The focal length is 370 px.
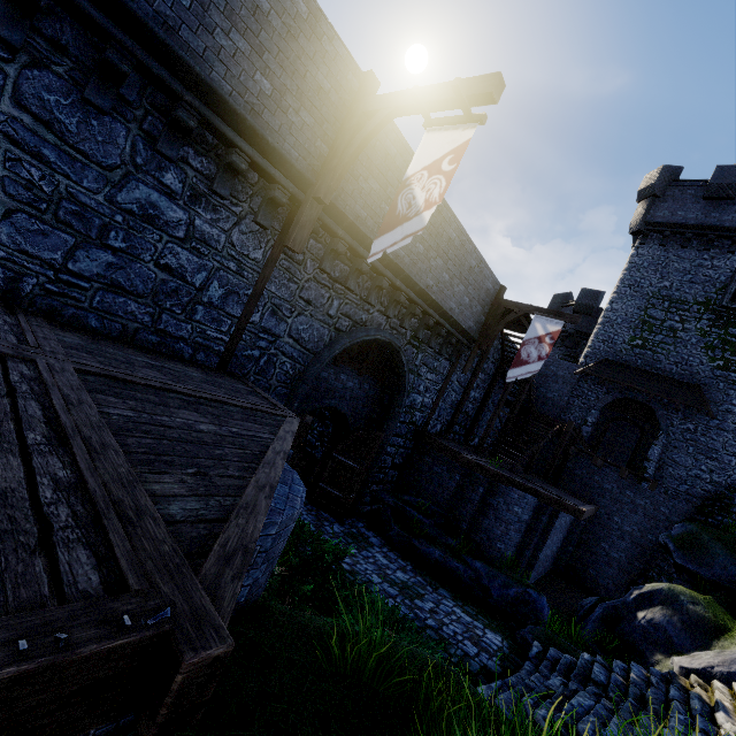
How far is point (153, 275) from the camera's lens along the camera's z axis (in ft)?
21.8

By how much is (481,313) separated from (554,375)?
1071cm

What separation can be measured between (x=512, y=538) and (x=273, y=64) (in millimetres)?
15615

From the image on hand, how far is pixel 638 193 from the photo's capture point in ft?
74.8

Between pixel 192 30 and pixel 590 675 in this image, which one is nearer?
pixel 192 30

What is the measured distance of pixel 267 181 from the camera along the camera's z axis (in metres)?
7.45

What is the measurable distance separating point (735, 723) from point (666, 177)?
25732mm

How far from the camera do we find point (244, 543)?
247cm

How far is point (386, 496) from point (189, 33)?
13.5 metres

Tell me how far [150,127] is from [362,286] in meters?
5.87

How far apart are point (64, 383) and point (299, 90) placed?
6.48m

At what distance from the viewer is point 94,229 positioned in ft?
19.2

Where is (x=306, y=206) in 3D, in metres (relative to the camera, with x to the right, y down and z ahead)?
(-1.27, -3.34, 7.62)

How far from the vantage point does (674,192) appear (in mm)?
21438

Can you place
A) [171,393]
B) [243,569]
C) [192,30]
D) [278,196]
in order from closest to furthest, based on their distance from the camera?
[243,569] < [171,393] < [192,30] < [278,196]

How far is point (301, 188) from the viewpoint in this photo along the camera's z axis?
25.2 ft

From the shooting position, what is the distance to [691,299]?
19922 mm

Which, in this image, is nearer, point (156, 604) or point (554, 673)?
point (156, 604)

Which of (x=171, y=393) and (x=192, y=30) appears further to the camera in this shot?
(x=192, y=30)

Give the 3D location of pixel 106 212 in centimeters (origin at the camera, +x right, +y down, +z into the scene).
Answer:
(-417, -248, 587)

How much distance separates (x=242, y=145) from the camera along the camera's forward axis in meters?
6.55

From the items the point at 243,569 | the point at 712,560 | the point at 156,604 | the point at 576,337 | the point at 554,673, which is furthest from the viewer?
the point at 576,337

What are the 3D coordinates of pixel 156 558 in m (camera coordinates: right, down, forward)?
(-1.13, 1.02, 1.98)
